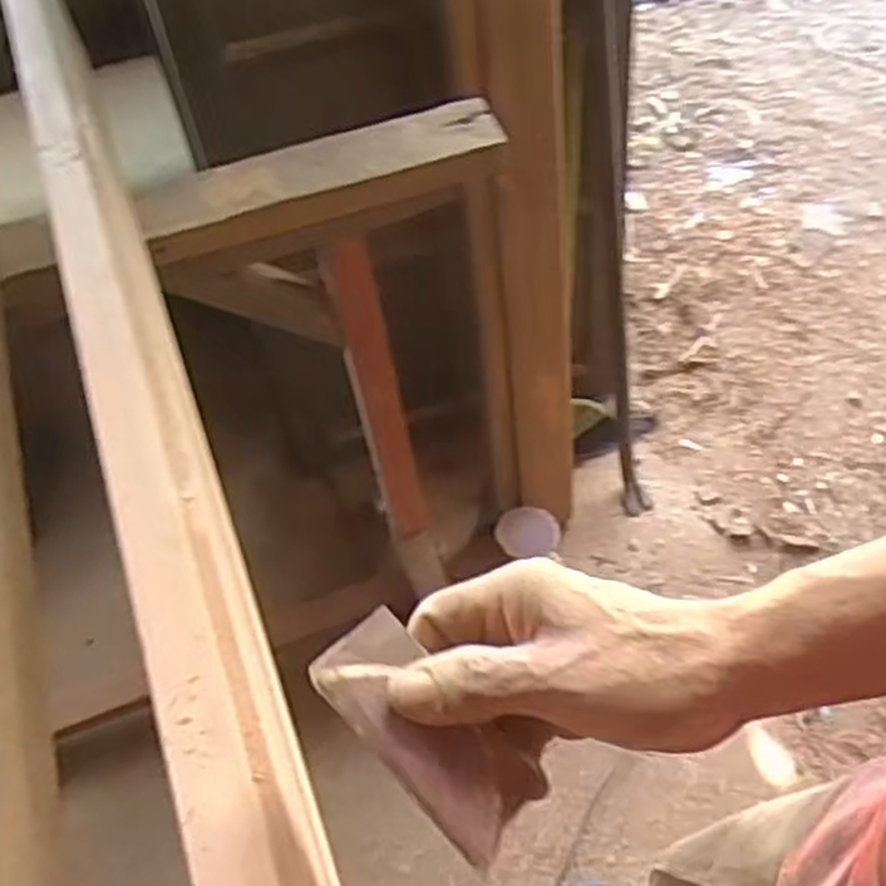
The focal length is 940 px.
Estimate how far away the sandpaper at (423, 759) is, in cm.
36.2
